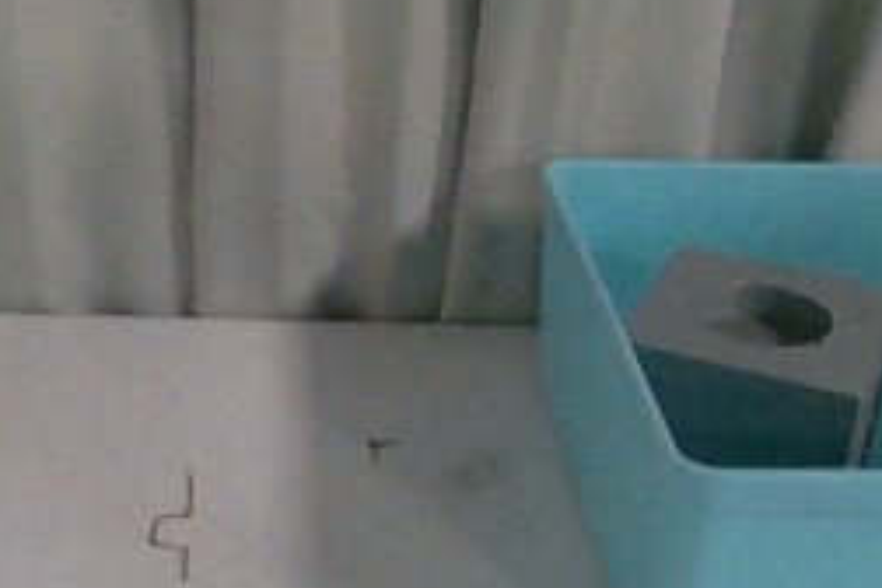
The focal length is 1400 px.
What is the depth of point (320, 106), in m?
0.61
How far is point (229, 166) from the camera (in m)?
0.63
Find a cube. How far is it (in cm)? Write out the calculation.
Pixel: (768, 355)
Edges: (631, 342), (879, 388)
Size in pixels = sqrt((879 - 631)**2 + (388 - 342)**2) = 252 px
Actual size ~ 8.5 cm
Depth = focal length * actual size / size in pixels = 1400 * 8.5 / 252 = 47.2 cm
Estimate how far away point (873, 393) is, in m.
0.49
